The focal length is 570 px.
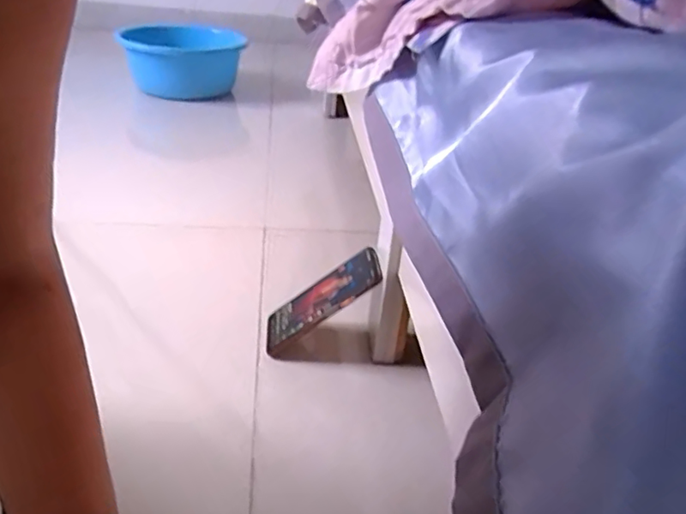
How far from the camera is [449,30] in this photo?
1.368ft

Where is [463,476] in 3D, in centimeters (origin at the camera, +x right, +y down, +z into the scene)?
(4.6, 8.4, 22.0)

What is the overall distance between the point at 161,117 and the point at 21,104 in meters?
1.451

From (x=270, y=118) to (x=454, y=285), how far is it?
4.490ft

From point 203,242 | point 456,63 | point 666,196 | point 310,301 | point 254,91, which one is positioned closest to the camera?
point 666,196

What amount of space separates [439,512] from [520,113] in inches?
19.98

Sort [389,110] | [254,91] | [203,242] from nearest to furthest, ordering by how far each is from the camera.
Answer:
[389,110] < [203,242] < [254,91]

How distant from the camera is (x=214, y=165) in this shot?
1635 mm

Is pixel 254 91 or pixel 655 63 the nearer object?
pixel 655 63

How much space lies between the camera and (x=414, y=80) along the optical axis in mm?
489

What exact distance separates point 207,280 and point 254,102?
82.9 cm

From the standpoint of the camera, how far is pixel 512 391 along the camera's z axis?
240 mm

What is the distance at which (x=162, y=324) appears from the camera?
37.09 inches

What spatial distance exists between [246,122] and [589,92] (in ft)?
4.793

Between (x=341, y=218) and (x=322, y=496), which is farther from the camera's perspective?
(x=341, y=218)

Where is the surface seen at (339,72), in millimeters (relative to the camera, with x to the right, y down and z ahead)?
(-4, -187, 580)

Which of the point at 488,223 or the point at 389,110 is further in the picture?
the point at 389,110

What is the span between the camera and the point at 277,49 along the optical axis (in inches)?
66.41

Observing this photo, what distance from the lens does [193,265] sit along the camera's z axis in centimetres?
96.0

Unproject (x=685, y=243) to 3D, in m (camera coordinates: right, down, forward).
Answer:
(0.107, -0.004, 0.178)

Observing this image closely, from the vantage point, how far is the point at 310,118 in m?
1.547

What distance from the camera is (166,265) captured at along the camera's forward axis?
0.958m

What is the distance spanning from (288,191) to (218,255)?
59.6cm
